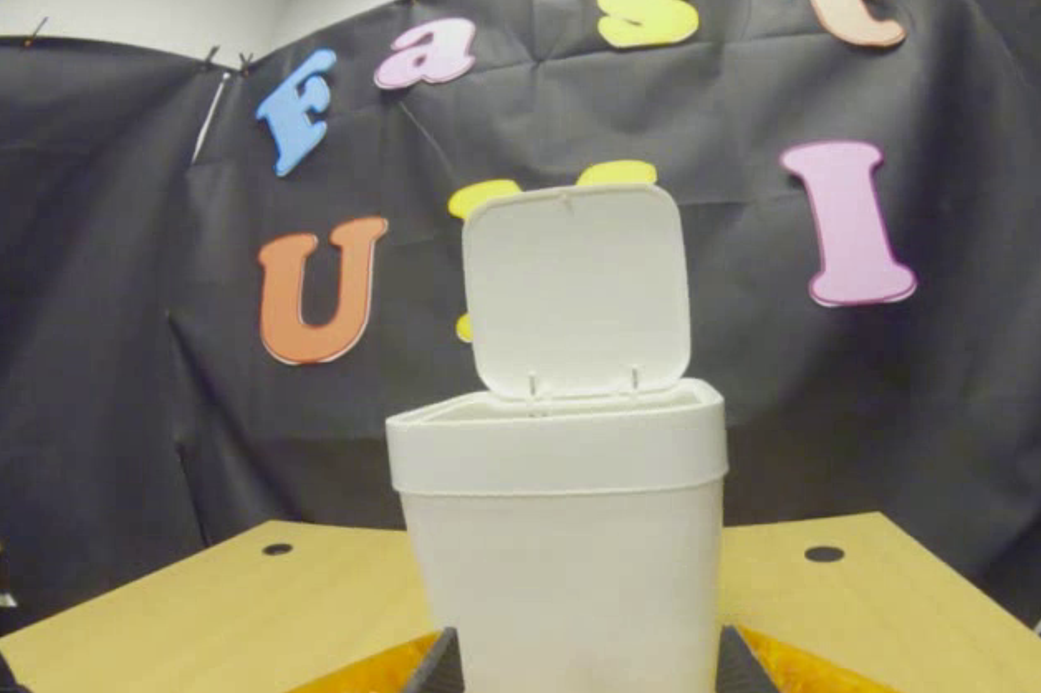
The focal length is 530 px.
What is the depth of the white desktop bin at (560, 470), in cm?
29.5
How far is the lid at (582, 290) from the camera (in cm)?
46.4
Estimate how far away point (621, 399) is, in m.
0.443
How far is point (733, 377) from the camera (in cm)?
75.6
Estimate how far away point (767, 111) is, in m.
0.710
